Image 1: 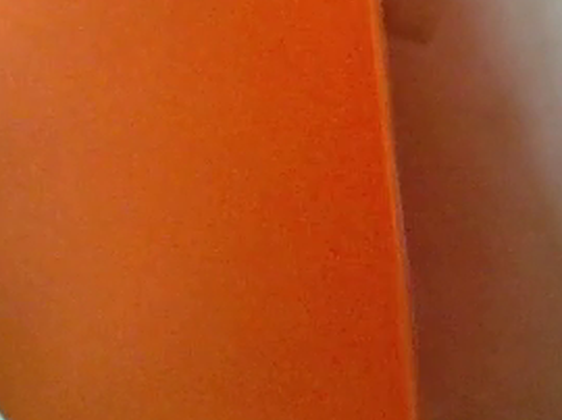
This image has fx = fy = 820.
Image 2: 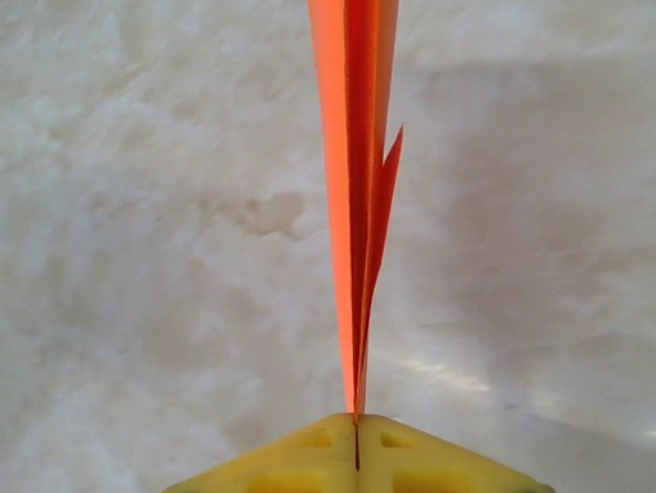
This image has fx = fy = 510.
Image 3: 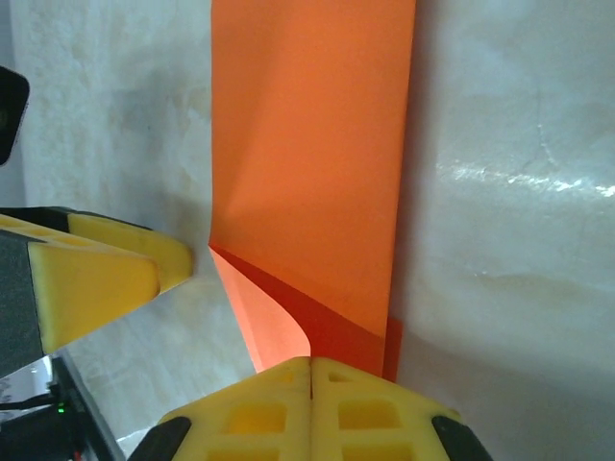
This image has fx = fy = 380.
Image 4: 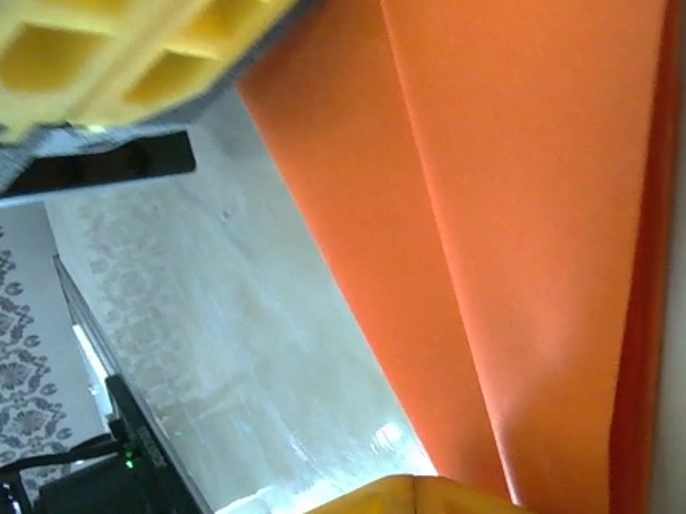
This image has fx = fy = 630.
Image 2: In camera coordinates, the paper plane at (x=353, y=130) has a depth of ten centimetres.
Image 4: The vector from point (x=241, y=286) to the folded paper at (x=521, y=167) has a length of eleven centimetres.
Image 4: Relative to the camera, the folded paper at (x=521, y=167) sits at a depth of seven centimetres.
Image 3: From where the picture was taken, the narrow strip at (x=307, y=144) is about twelve centimetres away.
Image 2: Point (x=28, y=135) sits forty-two centimetres from the camera.
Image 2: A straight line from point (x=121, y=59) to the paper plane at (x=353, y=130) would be thirty-six centimetres long.
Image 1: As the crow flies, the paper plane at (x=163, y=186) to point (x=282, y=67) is two centimetres.
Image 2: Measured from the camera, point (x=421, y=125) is twenty-five centimetres away.
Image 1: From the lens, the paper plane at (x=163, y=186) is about eleven centimetres away.
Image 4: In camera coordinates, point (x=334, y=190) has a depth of ten centimetres.
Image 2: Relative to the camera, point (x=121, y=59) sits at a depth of thirty-nine centimetres.
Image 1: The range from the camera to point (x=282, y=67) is ten centimetres.
